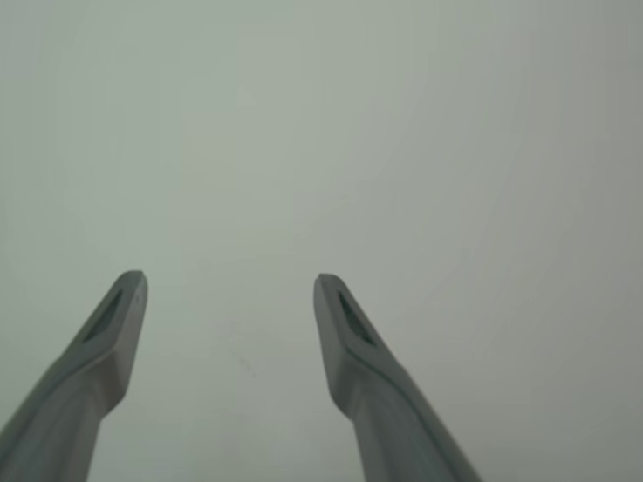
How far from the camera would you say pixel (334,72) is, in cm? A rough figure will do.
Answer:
38
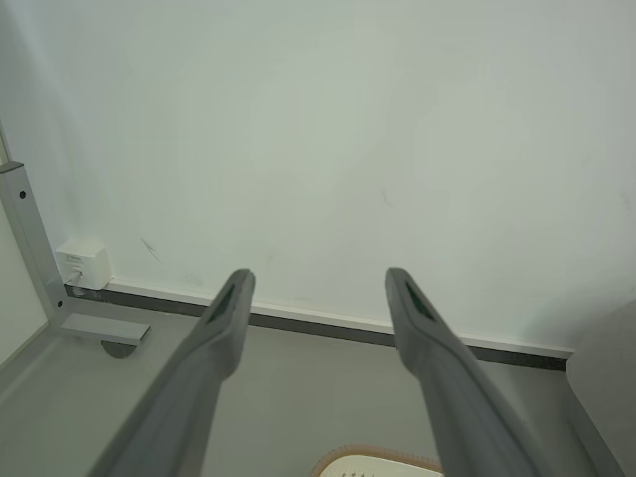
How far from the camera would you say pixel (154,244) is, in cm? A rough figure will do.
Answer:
69
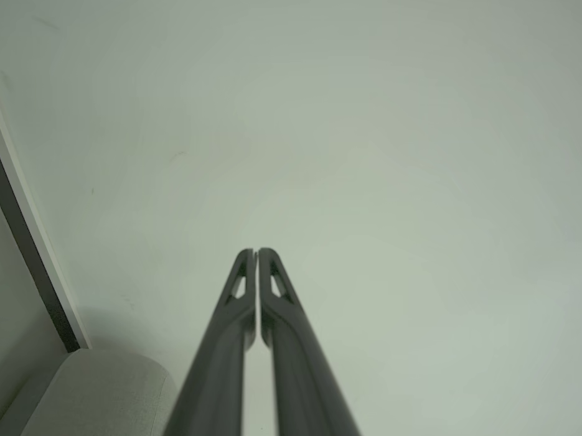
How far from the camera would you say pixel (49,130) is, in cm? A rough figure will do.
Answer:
49
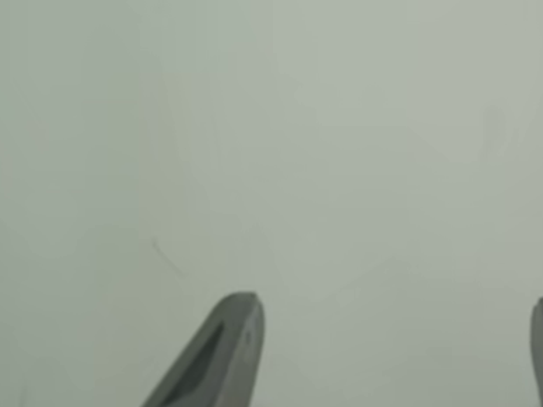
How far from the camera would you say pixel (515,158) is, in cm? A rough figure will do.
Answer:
56
